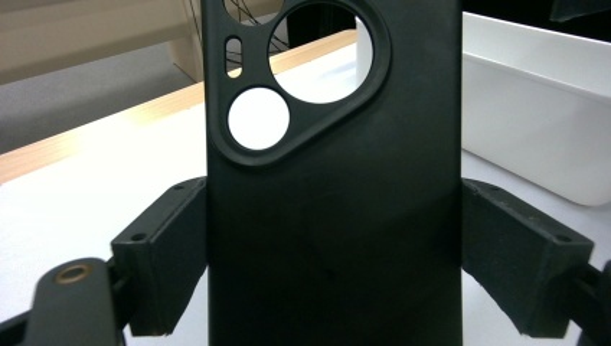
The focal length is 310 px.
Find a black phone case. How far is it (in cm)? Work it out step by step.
Position in the image: (333, 205)
Endpoints: (208, 173), (458, 172)
Span in pixels = sqrt((458 - 208)^2 + (173 - 172)^2) = 250 px
True span: about 6.8 cm
Distance from the camera = focal length * true span / span in pixels = 310 * 6.8 / 250 = 8.4 cm
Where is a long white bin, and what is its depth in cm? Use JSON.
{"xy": [548, 152], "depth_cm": 25.3}
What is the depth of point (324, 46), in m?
0.554
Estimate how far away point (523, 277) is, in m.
0.064
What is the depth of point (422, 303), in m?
0.087
